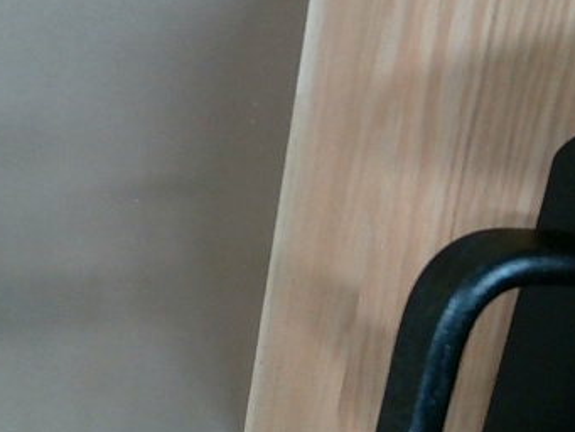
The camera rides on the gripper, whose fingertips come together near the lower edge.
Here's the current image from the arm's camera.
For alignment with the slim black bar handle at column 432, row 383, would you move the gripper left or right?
Right.
